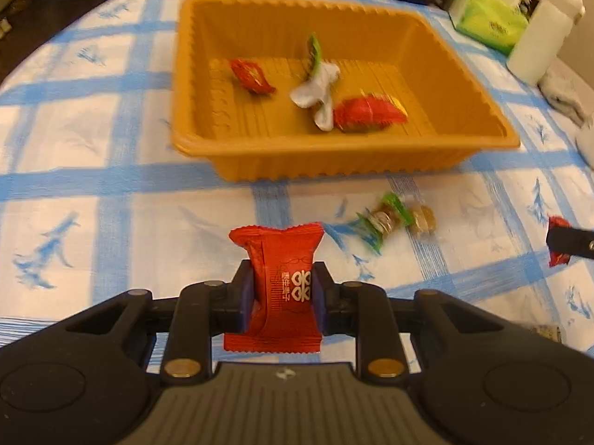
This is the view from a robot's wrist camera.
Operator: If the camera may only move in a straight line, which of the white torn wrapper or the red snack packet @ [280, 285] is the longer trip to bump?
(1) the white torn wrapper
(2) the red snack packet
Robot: 1
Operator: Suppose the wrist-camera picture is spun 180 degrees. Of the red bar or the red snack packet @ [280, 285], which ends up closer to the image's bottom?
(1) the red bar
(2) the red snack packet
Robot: 1
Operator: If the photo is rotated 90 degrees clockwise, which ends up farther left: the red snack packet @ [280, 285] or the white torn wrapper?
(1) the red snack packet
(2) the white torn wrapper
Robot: 1
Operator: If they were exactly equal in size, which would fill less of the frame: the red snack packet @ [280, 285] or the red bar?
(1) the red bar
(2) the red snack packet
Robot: 1
